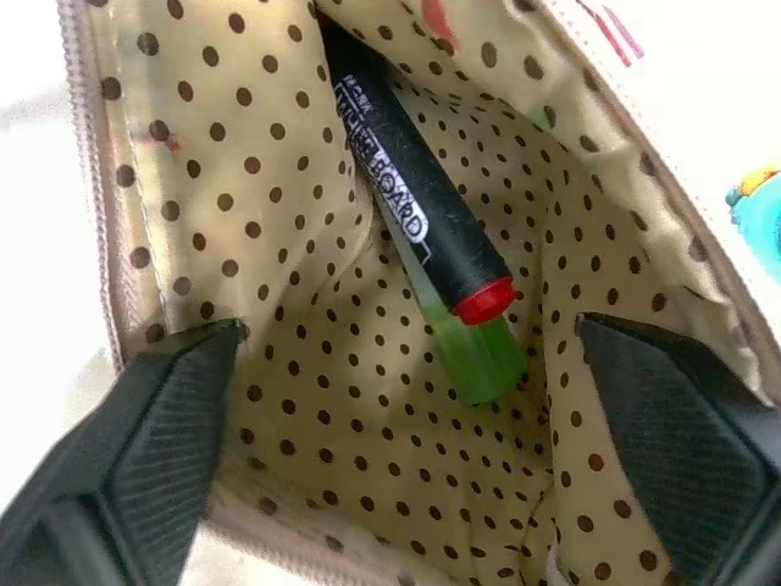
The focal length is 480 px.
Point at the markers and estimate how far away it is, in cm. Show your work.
Position in the image: (427, 244)
Edges: (377, 191), (433, 158)
Size in the image = sqrt((433 - 377)^2 + (191 - 158)^2) = 65 px
True size ≈ 1.8 cm
Distance = focal length * true size / size in the image = 480 * 1.8 / 65 = 13.3 cm
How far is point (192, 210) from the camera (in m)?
0.090
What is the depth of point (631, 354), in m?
0.079
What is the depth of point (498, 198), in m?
0.160
